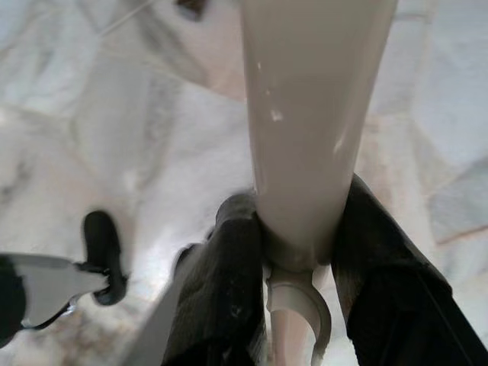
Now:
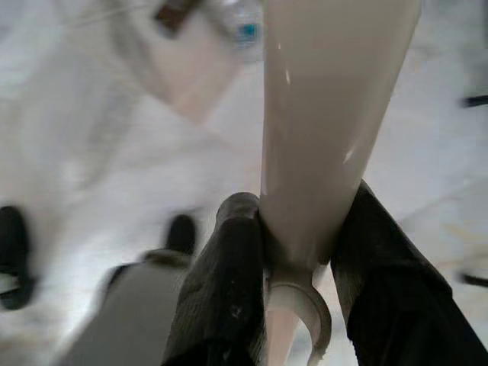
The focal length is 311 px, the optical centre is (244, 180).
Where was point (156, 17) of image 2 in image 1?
[179, 3]
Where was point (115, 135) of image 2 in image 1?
[165, 129]
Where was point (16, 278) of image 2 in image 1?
[107, 277]
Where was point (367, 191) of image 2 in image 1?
on the gripper
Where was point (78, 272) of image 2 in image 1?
[158, 264]
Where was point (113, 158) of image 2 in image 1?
[168, 152]
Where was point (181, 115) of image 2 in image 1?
[223, 95]
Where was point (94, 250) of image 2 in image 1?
[167, 242]
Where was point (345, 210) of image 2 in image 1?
on the gripper
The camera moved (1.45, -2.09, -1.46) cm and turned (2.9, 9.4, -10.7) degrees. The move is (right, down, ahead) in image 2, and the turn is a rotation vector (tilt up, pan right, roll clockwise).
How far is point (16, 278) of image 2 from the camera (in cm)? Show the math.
In image 1: (107, 277)
Lens distortion: small
With the camera's turn undone = (107, 277) rotated by (-2.9, -9.4, 10.7) degrees = (18, 270)
Shift in y = 270 − 278 = -8 px, too small to triangulate
Depth by eye ≈ 61.7 cm
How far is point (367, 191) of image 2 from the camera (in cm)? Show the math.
In image 1: it moves with the camera, so can't triangulate
Depth by eye ≈ 7.7 cm
